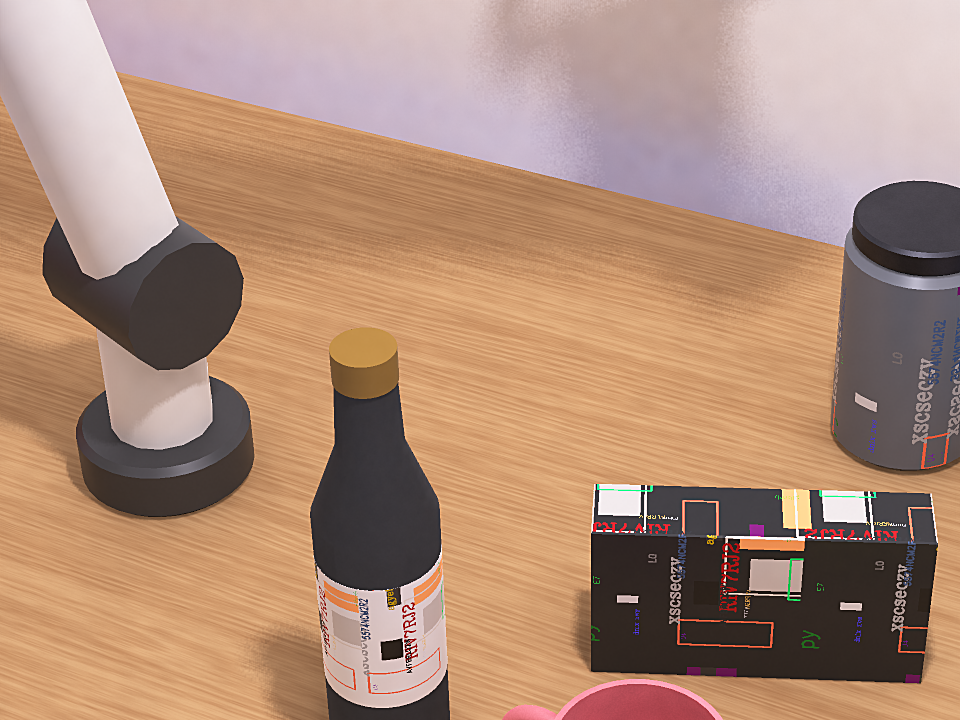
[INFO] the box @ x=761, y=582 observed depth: 1.100 m.
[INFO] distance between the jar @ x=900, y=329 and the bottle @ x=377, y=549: 0.347 m.
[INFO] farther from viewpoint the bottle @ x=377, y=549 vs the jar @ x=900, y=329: The jar.
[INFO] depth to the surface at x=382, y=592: 1.030 m.
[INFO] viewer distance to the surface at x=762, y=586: 1.102 m.
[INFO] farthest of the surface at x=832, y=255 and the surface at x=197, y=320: The surface at x=832, y=255.
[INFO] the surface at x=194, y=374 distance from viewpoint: 1.232 m.
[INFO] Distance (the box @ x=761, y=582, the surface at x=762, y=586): 0.003 m.
